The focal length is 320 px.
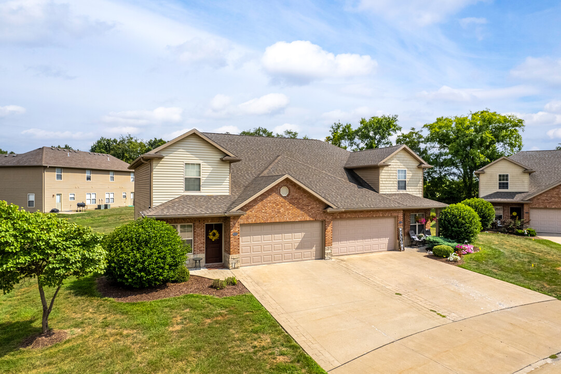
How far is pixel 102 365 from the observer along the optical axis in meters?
7.19

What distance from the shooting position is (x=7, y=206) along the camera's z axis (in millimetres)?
8133

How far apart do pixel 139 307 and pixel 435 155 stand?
37778 mm

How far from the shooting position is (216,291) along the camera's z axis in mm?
11914

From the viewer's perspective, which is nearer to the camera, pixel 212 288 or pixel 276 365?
pixel 276 365

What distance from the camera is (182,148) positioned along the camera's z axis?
16.0 m

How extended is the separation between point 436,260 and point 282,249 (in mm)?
8244

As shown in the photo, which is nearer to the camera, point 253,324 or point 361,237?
point 253,324

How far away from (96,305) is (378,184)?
16969 mm

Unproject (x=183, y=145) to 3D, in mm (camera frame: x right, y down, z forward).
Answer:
(-4824, -2088, 16031)

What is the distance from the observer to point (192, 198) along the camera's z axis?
52.4ft

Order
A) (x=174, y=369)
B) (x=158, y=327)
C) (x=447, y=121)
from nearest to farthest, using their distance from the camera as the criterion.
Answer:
(x=174, y=369), (x=158, y=327), (x=447, y=121)

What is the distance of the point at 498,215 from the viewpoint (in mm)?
28719

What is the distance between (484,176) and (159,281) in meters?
30.8

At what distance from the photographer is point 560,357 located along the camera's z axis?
779 centimetres

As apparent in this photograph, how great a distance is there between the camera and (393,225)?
63.4ft

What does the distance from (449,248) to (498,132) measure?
27.2 m

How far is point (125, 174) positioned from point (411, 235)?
39439 mm

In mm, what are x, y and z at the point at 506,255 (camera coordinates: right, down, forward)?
(12765, 3859, 18141)

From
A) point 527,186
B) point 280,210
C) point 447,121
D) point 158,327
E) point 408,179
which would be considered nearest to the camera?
point 158,327

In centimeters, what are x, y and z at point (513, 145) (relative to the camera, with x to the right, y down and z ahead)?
(2737, -485, 3769)

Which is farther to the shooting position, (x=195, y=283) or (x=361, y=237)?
(x=361, y=237)

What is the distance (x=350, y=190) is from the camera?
19797mm
